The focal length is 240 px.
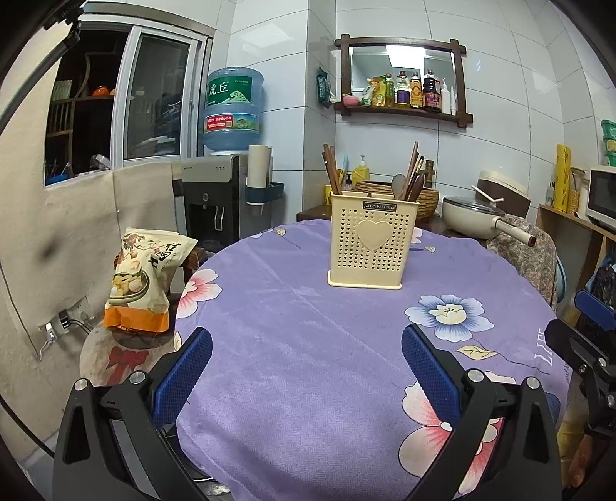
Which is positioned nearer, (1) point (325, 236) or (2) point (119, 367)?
(2) point (119, 367)

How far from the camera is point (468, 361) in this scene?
8.60 inches

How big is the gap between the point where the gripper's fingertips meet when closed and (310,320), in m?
0.185

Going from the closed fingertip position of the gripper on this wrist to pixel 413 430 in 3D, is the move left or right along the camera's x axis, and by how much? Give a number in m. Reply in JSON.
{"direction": "right", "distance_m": 0.093}

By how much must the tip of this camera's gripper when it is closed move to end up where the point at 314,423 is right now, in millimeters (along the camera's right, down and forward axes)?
(6, 107, 37)

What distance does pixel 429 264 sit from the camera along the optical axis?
1.612 feet

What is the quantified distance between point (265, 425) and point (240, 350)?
0.102m

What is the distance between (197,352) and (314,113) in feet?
3.708

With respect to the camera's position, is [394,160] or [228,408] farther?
[394,160]

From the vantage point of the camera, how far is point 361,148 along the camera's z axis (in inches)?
47.40

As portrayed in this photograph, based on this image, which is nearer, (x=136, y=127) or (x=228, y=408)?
(x=228, y=408)

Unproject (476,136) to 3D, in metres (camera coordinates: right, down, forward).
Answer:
(0.905, -0.659, 0.898)

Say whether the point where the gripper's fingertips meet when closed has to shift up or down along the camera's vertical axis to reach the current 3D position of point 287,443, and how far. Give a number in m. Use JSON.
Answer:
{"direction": "down", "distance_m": 0.115}

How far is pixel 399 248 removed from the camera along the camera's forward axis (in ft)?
1.199

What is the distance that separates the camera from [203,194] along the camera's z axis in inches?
35.16

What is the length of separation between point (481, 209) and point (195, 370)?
0.908 metres

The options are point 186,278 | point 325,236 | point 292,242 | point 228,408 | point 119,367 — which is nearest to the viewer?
point 228,408

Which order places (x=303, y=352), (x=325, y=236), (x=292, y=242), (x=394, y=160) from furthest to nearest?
(x=394, y=160) → (x=325, y=236) → (x=292, y=242) → (x=303, y=352)

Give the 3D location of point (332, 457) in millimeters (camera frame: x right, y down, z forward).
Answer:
(19, 156, 136)

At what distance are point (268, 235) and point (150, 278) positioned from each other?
0.326 meters

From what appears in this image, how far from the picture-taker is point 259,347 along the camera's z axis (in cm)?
25.7

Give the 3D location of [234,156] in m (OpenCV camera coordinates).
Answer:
(-0.272, -0.381, 0.789)

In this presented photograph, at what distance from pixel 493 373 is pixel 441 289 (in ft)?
0.699

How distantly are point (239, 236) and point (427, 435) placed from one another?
0.911m

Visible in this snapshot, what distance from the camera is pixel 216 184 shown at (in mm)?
842

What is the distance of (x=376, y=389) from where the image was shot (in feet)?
0.662

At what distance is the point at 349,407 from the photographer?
0.183m
